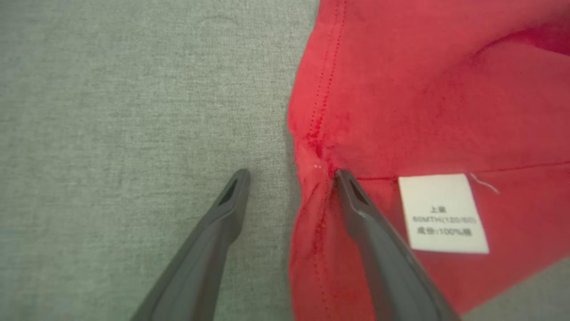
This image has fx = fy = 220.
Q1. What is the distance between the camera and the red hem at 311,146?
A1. I'd estimate 10.0 cm.

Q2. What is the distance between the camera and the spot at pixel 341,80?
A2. I'd estimate 11.3 cm.

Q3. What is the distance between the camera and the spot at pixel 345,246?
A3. I'd estimate 9.0 cm.

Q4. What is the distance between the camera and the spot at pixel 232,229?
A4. I'd estimate 8.0 cm.

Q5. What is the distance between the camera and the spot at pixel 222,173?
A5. I'd estimate 9.3 cm.

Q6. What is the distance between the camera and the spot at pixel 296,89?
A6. I'd estimate 10.9 cm.

